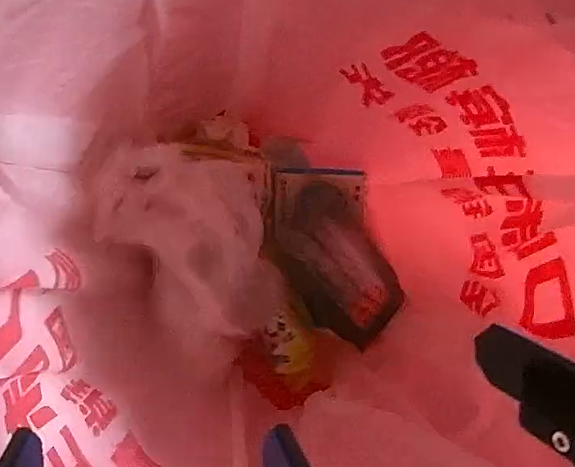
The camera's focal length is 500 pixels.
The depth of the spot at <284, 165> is 0.318m.
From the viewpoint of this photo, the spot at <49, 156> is 0.149m away.
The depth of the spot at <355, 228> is 0.312m.
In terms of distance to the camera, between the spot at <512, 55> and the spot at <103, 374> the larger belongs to the spot at <103, 374>.
